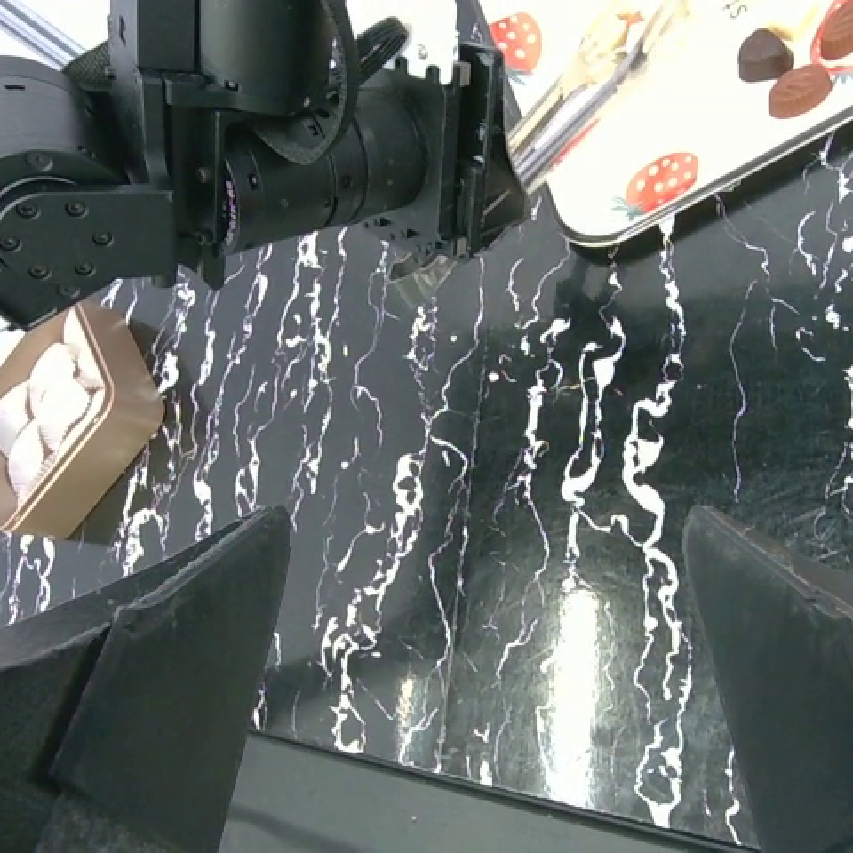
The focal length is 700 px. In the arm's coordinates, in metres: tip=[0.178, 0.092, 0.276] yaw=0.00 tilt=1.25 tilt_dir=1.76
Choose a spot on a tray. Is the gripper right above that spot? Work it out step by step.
Tray: at (695, 125)
Spot straight below the gripper: (736, 610)
Offset right in the image: about 0.013 m (measured in the arm's xy plane; from this camera angle, the point appears left of the landing spot)
Offset up in the image: about 0.306 m
Image right, in the arm's axes = (cos(yaw), sin(yaw)) = (cos(0.00), sin(0.00)) = (1.000, 0.000)
Image up, in the arm's axes = (-sin(yaw), cos(yaw)) = (0.000, 1.000)
Move = offset right * image right + offset up * image up = 0.013 * (1.000, 0.000) + 0.306 * (0.000, 1.000) = (0.013, 0.306) m
New position = tip + move = (0.178, 0.092) + (0.013, 0.306) = (0.191, 0.398) m
Distance to move = sqrt(0.013^2 + 0.306^2) = 0.306 m
Lined up (within 0.02 m)? 0.306 >= 0.02, so no
